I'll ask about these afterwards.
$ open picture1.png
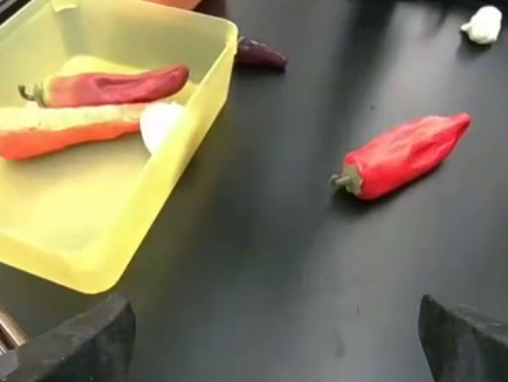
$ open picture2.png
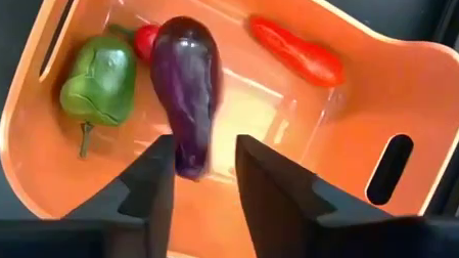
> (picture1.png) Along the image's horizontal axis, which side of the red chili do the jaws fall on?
right
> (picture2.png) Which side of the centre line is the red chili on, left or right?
right
